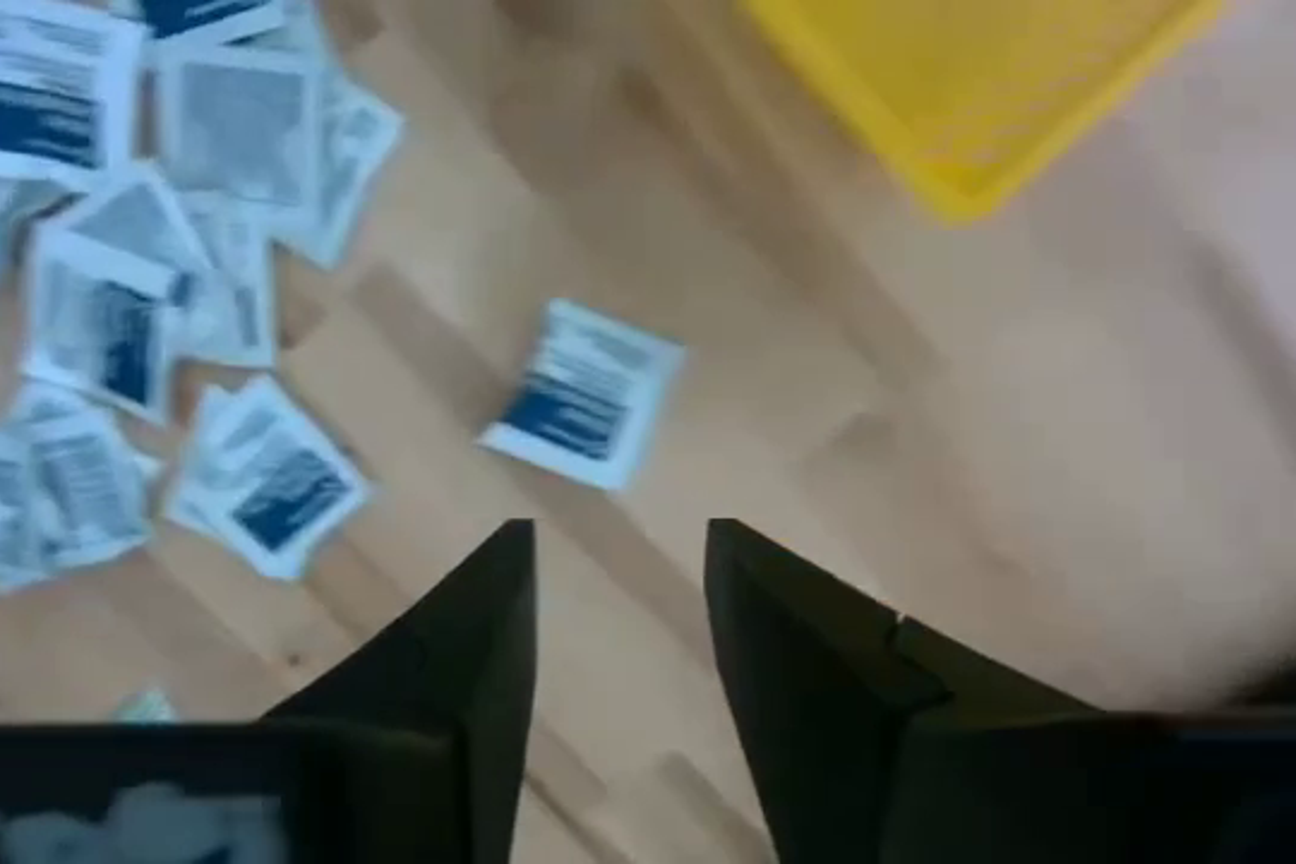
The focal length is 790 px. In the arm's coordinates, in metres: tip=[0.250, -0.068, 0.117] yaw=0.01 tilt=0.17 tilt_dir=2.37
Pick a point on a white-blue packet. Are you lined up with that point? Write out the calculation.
White-blue packet: pixel (577, 423)
Spot straight below the gripper: (651, 386)
Error right in the image: about -0.022 m
Error up in the image: about -0.012 m
Image right, in the arm's axes = (cos(yaw), sin(yaw)) = (cos(0.01), sin(0.01)) = (1.000, 0.010)
Image up, in the arm's axes = (-sin(yaw), cos(yaw)) = (-0.010, 1.000)
Move = error right * image right + error up * image up = -0.022 * (1.000, 0.010) + (-0.012) * (-0.010, 1.000) = (-0.022, -0.012) m
Target = tip + move = (0.250, -0.068) + (-0.022, -0.012) = (0.228, -0.080) m
Length of the move = sqrt((-0.022)^2 + (-0.012)^2) = 0.025 m
Lined up (within 0.02 m)? 0.025 >= 0.02, so no
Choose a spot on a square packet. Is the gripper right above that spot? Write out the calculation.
Square packet: pixel (49, 56)
Spot straight below the gripper: (651, 386)
Error right in the image: about -0.168 m
Error up in the image: about 0.093 m
Image right, in the arm's axes = (cos(yaw), sin(yaw)) = (cos(0.01), sin(0.01)) = (1.000, 0.010)
Image up, in the arm's axes = (-sin(yaw), cos(yaw)) = (-0.010, 1.000)
Move = error right * image right + error up * image up = -0.168 * (1.000, 0.010) + 0.093 * (-0.010, 1.000) = (-0.169, 0.091) m
Target = tip + move = (0.250, -0.068) + (-0.169, 0.091) = (0.081, 0.023) m
Length of the move = sqrt((-0.169)^2 + 0.091^2) = 0.192 m
Lined up (within 0.02 m)? 0.192 >= 0.02, so no
